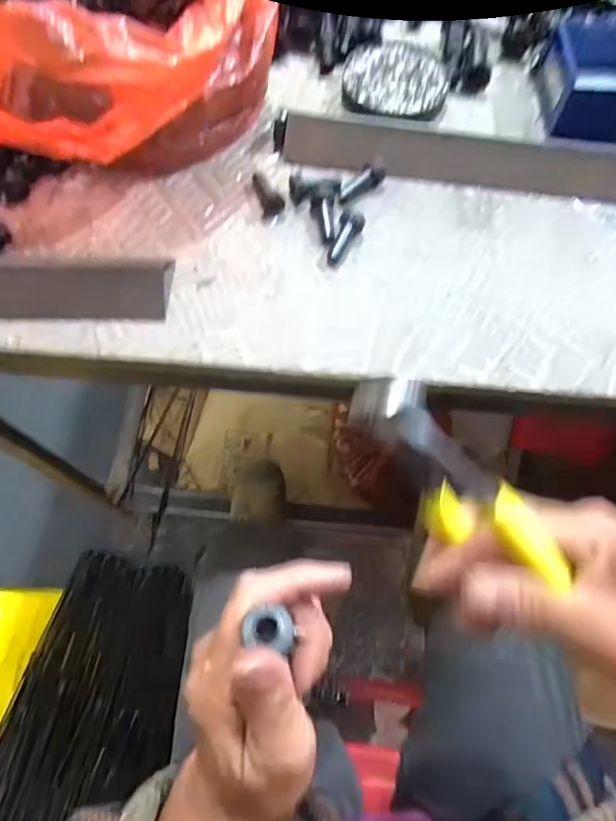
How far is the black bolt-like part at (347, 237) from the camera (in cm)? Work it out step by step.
Edges: (356, 211), (333, 268)
Physical size ≈ 4.2 cm
Size in pixels = sqrt((356 - 333)^2 + (268 - 211)^2) = 61 px
Focal length ≈ 530 px
Distance from the camera = focal length * physical size / size in pixels = 530 * 4.2 / 61 = 36.5 cm
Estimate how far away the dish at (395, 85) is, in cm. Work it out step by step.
Edges: (341, 81), (449, 81)
Physical size ≈ 8.8 cm
Size in pixels = 449 - 341 = 108 px
Distance from the camera = focal length * physical size / size in pixels = 530 * 8.8 / 108 = 43.2 cm
